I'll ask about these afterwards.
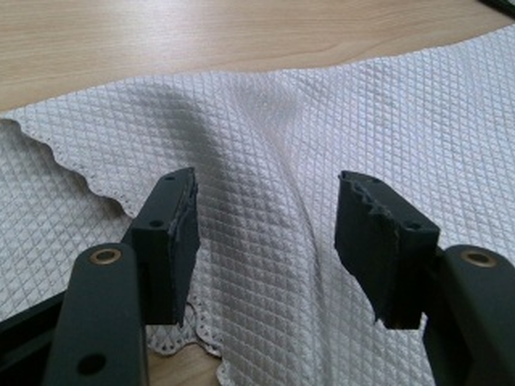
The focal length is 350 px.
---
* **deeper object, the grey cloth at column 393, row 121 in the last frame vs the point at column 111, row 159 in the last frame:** grey cloth at column 393, row 121 in the last frame
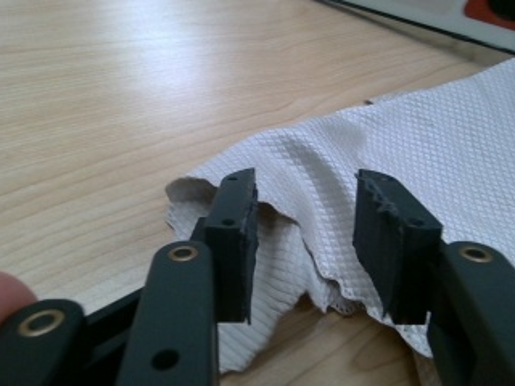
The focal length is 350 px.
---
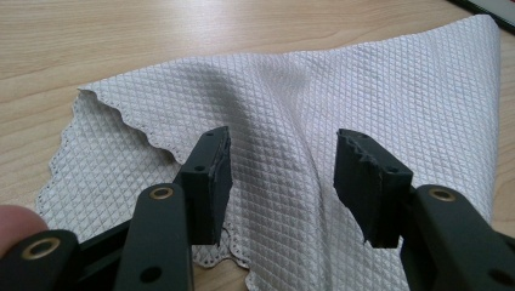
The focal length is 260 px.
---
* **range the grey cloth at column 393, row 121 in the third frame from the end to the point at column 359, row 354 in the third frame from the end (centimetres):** 9.6
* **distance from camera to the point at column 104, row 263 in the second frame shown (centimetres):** 13.4
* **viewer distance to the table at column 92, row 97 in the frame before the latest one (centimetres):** 18.5
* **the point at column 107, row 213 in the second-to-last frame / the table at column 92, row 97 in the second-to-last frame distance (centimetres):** 7.4
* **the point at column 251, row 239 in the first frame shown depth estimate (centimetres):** 10.0
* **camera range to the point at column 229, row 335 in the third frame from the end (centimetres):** 9.5
